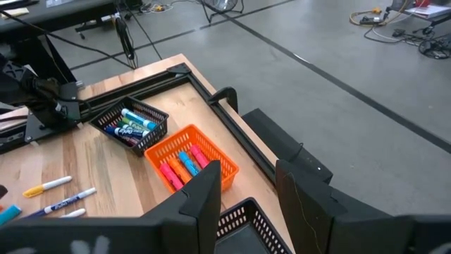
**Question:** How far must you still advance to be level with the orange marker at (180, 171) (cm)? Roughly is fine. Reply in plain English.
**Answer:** The gripper's remaining advance to be level with the orange marker at (180, 171) is 28 cm.

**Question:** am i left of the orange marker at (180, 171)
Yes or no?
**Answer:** No

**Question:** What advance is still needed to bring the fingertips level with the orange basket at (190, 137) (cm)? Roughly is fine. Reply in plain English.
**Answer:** In the gripper's forward direction, the gap from the tips to the orange basket at (190, 137) measures 34 cm.

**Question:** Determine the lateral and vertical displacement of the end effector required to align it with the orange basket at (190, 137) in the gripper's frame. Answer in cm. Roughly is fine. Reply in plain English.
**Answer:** Aligning the claw with the orange basket at (190, 137) in the gripper's own frame takes 9 cm left and 13 cm down.

